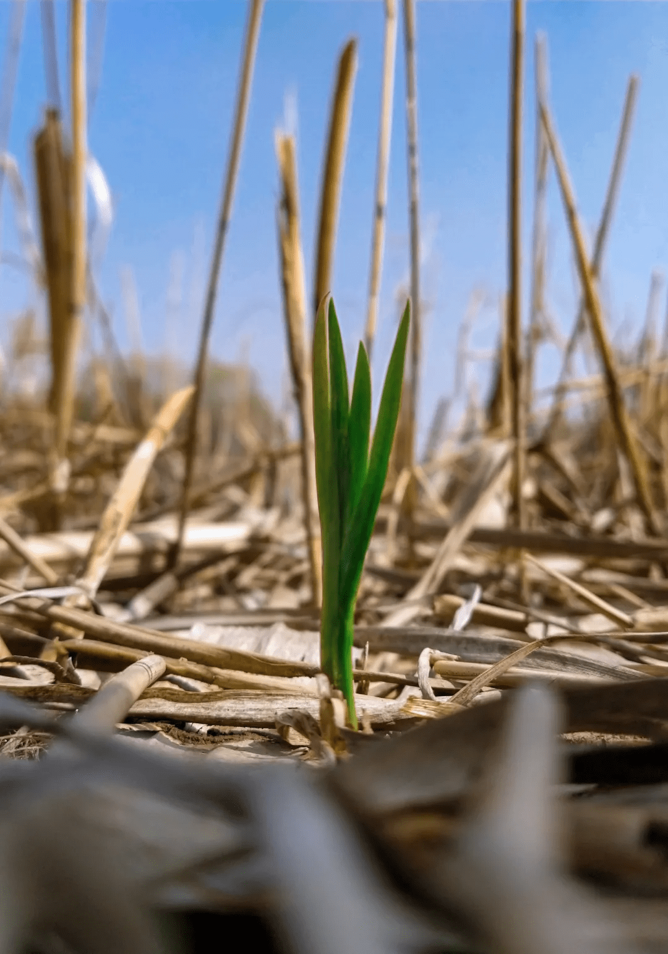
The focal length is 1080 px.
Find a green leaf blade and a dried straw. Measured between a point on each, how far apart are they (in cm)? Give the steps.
Green leaf blade: pixel (327, 491), depth ≈ 23.3 cm
Dried straw: pixel (299, 348), depth ≈ 41.5 cm
Difference in the image plane ≈ 5.4 cm
Depth difference = 41.5 - 23.3 = 18.2 cm
Distance = √(difference in the image plane² + depth difference²) = √(5.4² + 18.2²) = 19.0 cm
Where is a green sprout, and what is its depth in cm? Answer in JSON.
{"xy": [347, 481], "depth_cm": 23.4}
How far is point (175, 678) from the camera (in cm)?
28.3
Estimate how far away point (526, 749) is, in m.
0.15
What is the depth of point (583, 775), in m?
0.20
